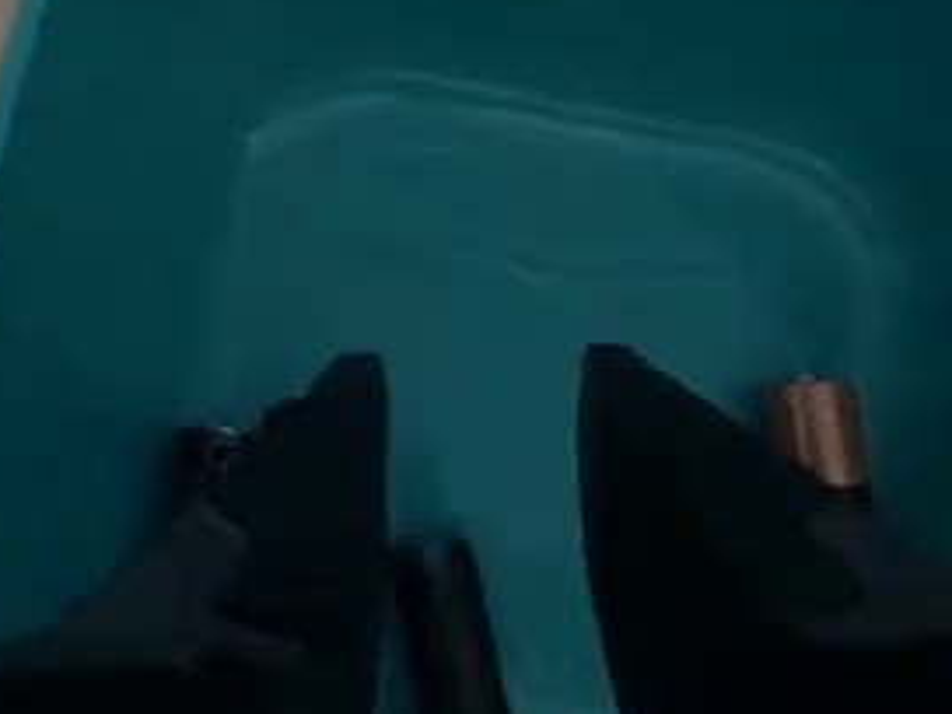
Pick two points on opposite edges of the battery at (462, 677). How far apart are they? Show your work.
Actual span: about 1.2 cm
Endpoints: (415, 685), (497, 672)
Apparent span = sqrt((497 - 415)^2 + (685 - 672)^2) = 83 px
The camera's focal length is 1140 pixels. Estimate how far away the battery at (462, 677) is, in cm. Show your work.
Distance = focal length * actual span / apparent span = 1140 * 1.2 / 83 = 16.5 cm
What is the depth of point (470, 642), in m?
0.164
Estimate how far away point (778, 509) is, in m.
0.070
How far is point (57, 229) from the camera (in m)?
0.124
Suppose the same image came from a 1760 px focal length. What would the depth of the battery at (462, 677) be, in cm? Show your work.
Distance = focal length * actual span / apparent span = 1760 * 1.2 / 83 = 25.4 cm
